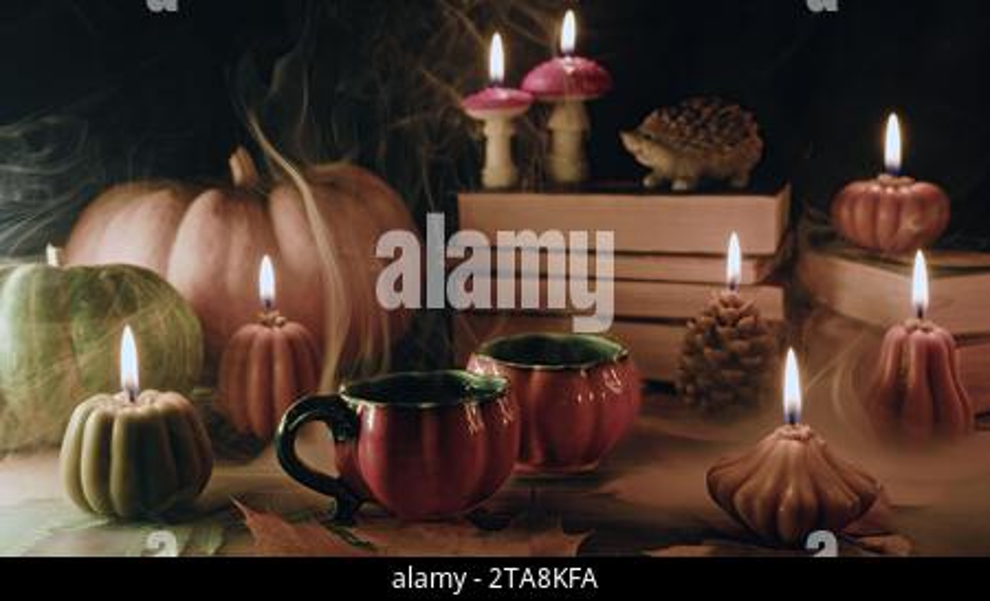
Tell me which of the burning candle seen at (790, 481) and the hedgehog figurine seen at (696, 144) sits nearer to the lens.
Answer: The burning candle.
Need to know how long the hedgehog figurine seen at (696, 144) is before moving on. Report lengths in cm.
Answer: 8.1 cm.
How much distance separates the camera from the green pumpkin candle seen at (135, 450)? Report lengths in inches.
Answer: 47.1 in.
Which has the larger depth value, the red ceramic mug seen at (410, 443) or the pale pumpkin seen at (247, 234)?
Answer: The pale pumpkin.
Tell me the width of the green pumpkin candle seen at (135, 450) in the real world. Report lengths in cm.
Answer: 7.8 cm.
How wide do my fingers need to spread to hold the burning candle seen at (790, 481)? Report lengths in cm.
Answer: 8.1 cm.
